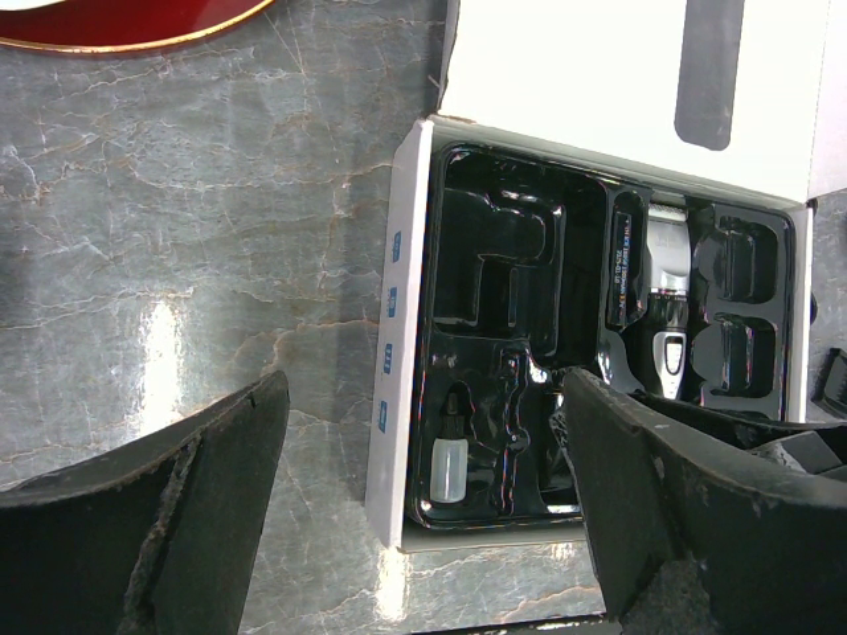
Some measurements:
> The small bottle — how wide is it in reality? Reply in plain English.
My estimate is 1.7 cm.
> Where along the depth axis is the small bottle, counting from the camera? Reply in plain English.
25.7 cm or so.
> What does the small bottle measure lengthwise? Reply in plain English.
Roughly 5.4 cm at its longest.
